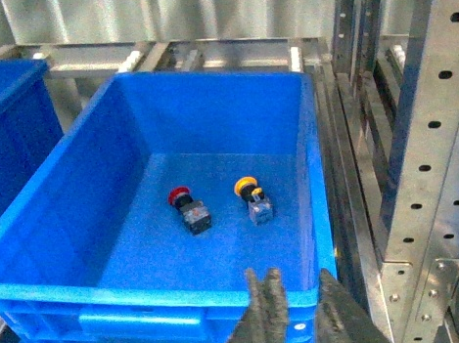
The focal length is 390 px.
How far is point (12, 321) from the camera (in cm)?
37.5
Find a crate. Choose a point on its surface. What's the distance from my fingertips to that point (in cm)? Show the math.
Where the fingertips would meet: pixel (297, 280), depth ≈ 10.0 cm
Crate: pixel (93, 269), depth ≈ 54.4 cm
Ahead = object depth - fingertip depth = 54.4 - 10.0 = 44.4 cm
Right of the fingertips ≈ -25.0 cm
Down from the fingertips ≈ 8.4 cm
Distance = √(ahead² + right² + down²) = √(44.4² + (-25.0)² + 8.4²) = 51.6 cm
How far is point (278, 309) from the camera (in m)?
0.081
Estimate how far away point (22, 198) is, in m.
0.420
